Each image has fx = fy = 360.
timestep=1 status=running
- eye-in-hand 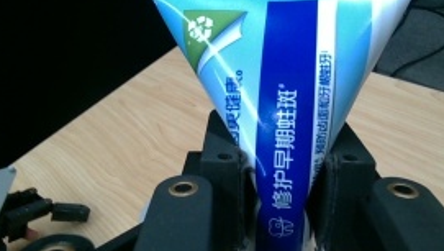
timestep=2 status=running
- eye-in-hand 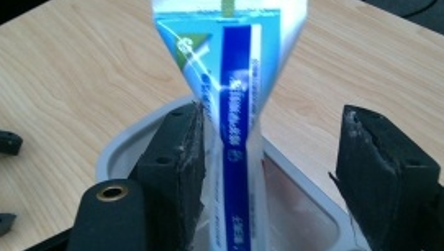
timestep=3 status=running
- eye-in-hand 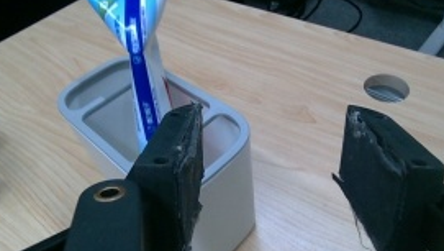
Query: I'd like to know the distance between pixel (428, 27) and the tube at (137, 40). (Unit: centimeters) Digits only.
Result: 169.5
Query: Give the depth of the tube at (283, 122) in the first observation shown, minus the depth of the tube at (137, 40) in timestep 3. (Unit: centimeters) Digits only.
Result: -15.1
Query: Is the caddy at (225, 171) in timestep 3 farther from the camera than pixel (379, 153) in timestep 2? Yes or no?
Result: yes
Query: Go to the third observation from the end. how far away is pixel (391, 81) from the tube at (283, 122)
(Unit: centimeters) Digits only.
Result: 42.9
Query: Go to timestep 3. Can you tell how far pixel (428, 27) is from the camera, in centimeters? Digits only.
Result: 154.8
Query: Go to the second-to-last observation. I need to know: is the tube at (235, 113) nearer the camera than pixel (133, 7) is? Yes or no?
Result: yes
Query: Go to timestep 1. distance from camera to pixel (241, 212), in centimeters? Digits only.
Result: 8.0
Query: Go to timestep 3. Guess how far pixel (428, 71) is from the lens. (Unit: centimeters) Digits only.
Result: 40.3
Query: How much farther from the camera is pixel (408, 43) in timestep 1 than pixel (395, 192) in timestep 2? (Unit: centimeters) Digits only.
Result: 143.0
